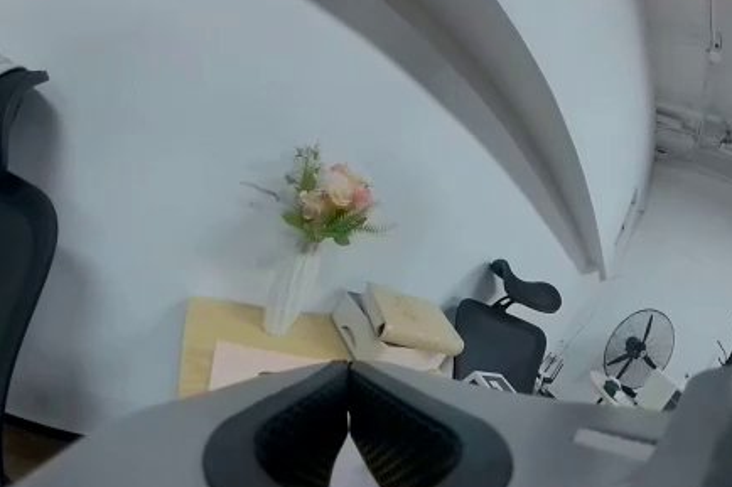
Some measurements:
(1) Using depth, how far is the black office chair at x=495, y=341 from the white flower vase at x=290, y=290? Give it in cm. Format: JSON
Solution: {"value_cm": 83.6}
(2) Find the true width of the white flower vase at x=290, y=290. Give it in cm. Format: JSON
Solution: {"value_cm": 7.9}
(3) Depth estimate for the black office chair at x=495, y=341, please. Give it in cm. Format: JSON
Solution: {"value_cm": 86.6}
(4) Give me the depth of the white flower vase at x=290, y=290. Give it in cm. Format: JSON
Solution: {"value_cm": 45.3}
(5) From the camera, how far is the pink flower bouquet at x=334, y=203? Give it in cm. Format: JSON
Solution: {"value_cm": 37.8}
